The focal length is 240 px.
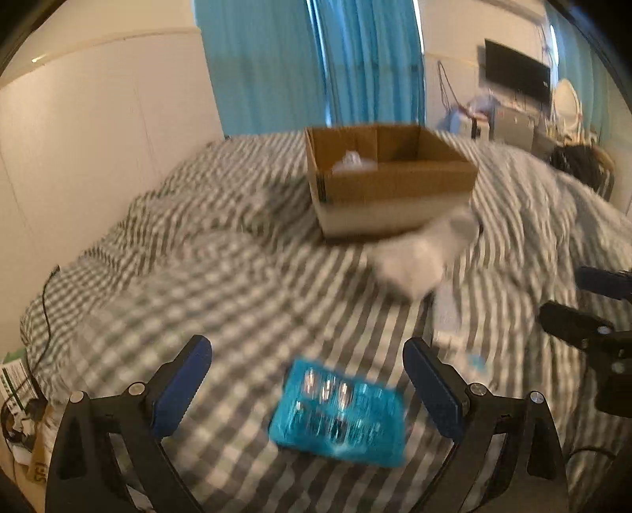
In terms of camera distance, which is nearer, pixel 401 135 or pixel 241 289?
pixel 241 289

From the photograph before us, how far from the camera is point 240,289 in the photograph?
0.215 meters

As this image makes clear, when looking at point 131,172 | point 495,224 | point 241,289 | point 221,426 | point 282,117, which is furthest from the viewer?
point 282,117

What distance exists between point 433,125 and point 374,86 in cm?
65.5

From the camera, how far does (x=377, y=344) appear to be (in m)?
0.197

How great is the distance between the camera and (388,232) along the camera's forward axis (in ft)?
0.982

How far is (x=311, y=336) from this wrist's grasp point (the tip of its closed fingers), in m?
0.089

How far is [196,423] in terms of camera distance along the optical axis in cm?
10.6

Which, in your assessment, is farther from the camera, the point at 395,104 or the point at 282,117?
the point at 395,104

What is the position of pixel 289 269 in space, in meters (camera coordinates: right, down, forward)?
(-0.020, -0.001, 0.287)

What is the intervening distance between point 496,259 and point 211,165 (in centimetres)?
64.7

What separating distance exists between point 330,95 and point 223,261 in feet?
7.602

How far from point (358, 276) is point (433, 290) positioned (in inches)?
3.45

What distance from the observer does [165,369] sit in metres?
0.075

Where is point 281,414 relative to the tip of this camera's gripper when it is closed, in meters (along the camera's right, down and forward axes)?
(-0.016, 0.059, 0.007)

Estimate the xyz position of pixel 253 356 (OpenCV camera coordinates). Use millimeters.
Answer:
(-38, 62, 164)

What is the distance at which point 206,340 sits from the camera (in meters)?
0.103

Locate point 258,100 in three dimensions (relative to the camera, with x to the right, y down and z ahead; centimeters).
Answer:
(-24.9, -87.0, 101.6)

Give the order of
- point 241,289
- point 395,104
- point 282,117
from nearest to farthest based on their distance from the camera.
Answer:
point 241,289 → point 282,117 → point 395,104

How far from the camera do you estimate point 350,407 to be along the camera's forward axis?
14.8 cm

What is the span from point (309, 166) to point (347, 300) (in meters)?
0.184

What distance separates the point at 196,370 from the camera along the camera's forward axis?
0.088m

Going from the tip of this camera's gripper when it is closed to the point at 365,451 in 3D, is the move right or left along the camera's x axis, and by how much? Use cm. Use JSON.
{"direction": "right", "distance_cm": 3.9}

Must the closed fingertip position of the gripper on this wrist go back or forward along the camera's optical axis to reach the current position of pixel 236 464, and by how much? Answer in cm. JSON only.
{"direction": "back", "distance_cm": 3.2}

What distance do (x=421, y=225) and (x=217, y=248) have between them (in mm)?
263

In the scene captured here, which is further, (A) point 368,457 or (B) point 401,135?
(B) point 401,135

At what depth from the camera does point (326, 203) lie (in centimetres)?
26.3
